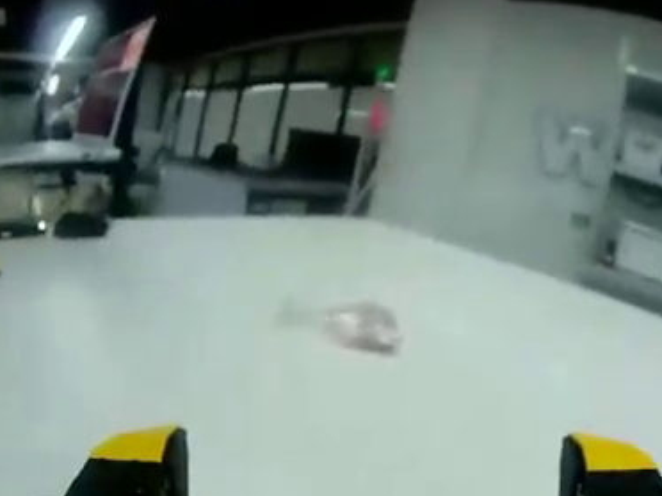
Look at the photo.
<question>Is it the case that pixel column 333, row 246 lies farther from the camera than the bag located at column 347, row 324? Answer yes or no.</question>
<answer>yes</answer>
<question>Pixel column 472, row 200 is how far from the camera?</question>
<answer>260.0 centimetres</answer>
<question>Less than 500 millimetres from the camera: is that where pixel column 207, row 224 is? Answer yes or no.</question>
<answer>no</answer>
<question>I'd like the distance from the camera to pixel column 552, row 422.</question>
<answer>26.2 centimetres</answer>
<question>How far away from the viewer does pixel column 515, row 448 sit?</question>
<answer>22.6 centimetres</answer>
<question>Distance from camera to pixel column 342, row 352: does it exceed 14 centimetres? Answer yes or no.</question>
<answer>yes</answer>
